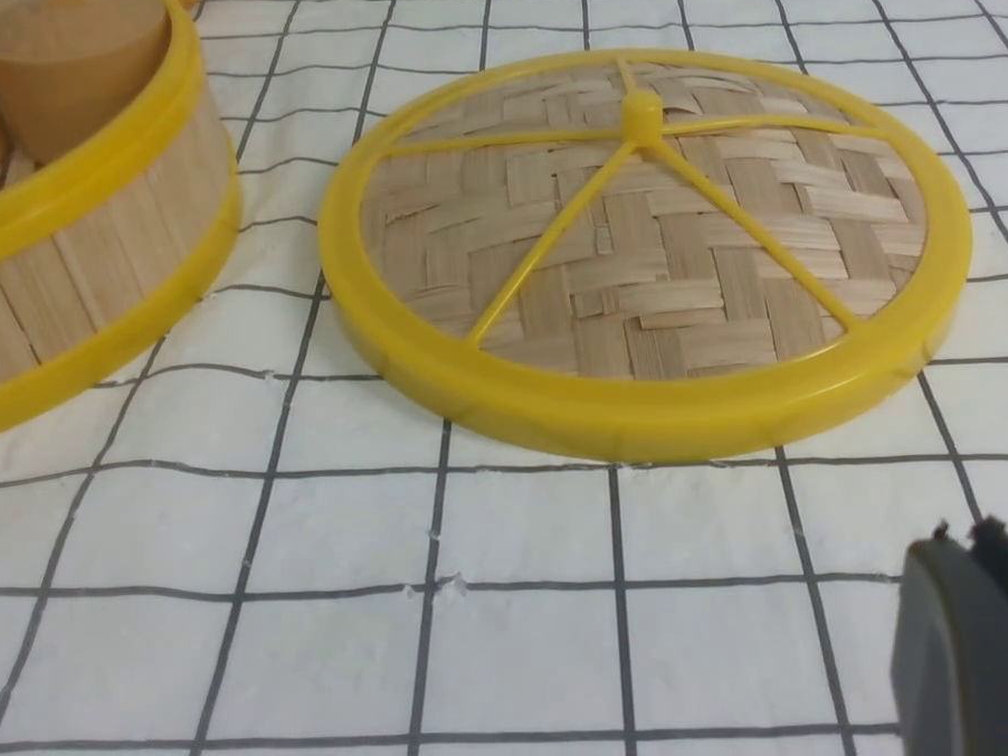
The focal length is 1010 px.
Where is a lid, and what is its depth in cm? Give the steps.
Pixel: (648, 242)
Edge pixels: (321, 256), (971, 256)
Span in pixels = 971 − 321 = 650 px
Actual span ≈ 20.9 cm
Distance = focal length × actual span / span in pixels = 1010 × 20.9 / 650 = 32.5 cm
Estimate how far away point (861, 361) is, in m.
0.285
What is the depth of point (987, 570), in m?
0.112
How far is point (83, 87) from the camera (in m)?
0.339
